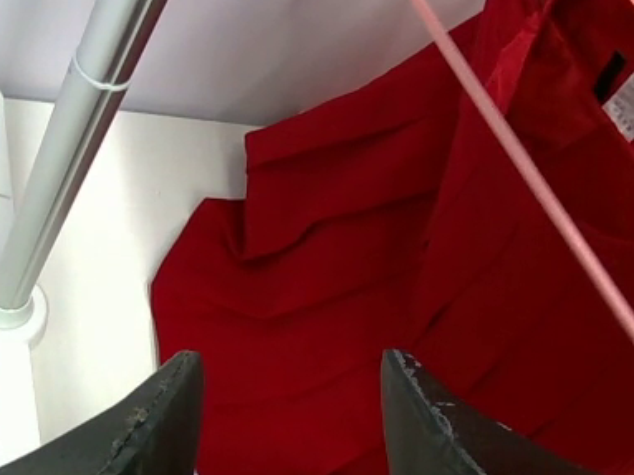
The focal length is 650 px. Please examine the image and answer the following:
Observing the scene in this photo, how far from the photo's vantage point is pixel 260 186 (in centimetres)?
54.8

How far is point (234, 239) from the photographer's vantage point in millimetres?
544

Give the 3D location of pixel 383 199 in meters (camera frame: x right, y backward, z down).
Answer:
(0.046, -0.472, -0.027)

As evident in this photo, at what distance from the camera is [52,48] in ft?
1.65

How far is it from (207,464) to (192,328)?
0.10 m

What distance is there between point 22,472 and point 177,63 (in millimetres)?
516

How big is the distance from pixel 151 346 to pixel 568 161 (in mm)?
322

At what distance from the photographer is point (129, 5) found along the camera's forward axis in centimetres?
22.2

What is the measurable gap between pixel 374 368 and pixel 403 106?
0.19 m

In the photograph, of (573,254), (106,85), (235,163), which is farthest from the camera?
(235,163)

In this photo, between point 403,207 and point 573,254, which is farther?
point 403,207

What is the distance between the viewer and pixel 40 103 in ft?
1.77

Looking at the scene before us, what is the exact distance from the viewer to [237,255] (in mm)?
535

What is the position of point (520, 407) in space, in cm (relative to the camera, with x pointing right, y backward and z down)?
(12.8, -40.2, 10.7)

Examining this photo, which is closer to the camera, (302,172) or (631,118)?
(631,118)

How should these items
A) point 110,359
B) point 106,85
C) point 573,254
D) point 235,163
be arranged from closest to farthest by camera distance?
point 106,85
point 573,254
point 110,359
point 235,163

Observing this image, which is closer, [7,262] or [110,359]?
[7,262]

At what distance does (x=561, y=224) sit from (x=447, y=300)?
116mm

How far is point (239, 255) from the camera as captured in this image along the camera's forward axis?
535mm

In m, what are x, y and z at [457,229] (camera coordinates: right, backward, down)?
(0.086, -0.404, -0.005)

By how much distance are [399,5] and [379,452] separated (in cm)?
37.0

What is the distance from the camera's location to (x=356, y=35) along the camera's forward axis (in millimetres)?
585

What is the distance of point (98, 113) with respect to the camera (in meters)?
0.26
